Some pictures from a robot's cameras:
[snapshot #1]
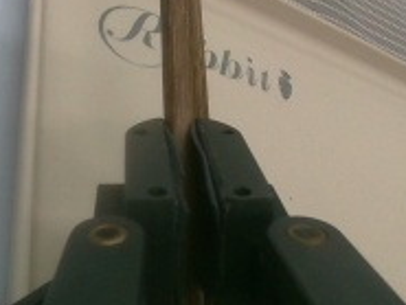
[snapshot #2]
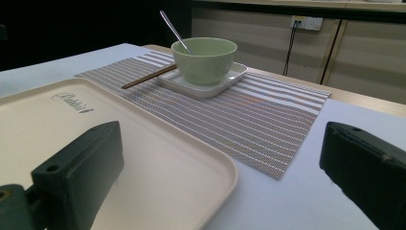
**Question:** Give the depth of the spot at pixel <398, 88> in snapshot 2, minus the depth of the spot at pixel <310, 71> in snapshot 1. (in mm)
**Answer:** 954 millimeters

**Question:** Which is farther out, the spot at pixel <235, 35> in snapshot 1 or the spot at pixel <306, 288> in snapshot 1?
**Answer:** The spot at pixel <235, 35> in snapshot 1

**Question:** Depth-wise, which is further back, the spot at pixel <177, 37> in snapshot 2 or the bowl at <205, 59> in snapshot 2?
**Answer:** The spot at pixel <177, 37> in snapshot 2

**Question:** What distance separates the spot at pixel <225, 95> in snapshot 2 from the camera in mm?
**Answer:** 362 millimeters

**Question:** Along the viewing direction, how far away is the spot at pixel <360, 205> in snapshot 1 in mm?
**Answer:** 219 millimeters

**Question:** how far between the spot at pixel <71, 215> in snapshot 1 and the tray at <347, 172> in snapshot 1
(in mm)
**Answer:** 143 millimeters

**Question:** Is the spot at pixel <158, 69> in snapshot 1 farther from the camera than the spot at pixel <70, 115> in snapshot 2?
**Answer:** No

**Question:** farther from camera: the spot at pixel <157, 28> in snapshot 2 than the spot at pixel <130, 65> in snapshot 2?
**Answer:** Yes

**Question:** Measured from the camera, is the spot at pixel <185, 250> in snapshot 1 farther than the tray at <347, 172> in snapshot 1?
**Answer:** No

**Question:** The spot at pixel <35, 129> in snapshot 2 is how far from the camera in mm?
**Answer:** 276 millimeters

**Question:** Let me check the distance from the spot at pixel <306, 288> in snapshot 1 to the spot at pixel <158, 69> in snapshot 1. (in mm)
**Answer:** 126 millimeters

